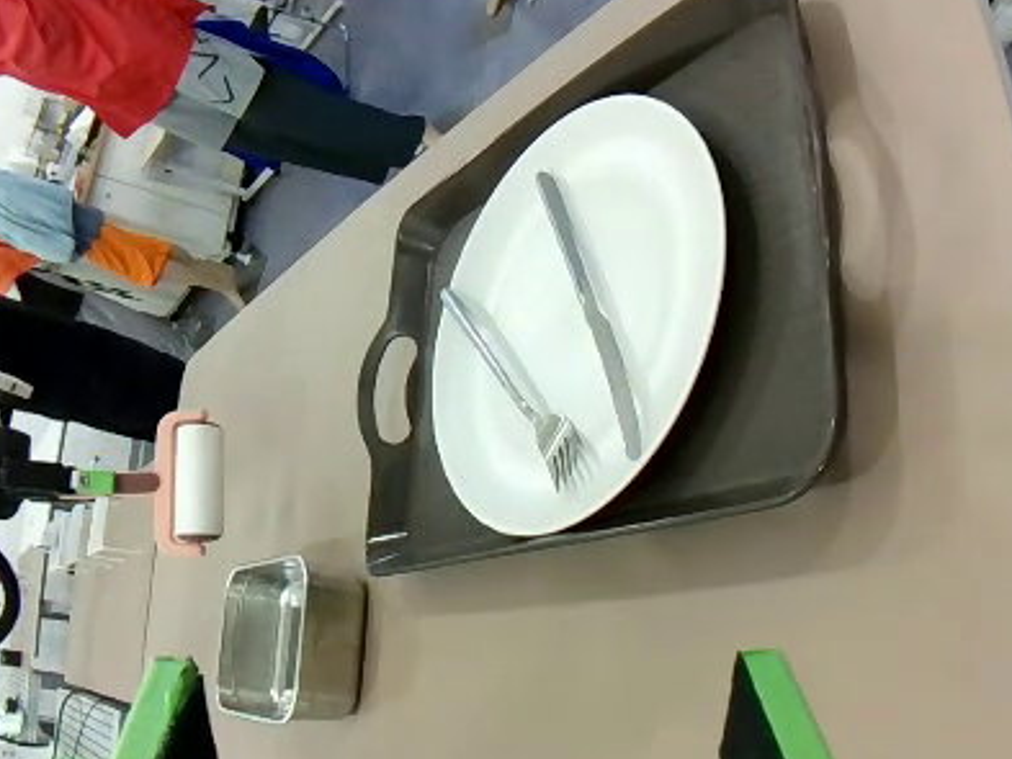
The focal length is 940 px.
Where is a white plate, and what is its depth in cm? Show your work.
Pixel: (632, 168)
Edges: (507, 530), (651, 98)
Span in pixels = √((651 − 507)² + (530 − 98)²) = 455 px
Actual span ≈ 25.3 cm
Distance = focal length × actual span / span in pixels = 940 × 25.3 / 455 = 52.3 cm
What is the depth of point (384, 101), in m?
3.328
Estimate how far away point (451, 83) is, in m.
2.878
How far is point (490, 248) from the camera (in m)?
0.607
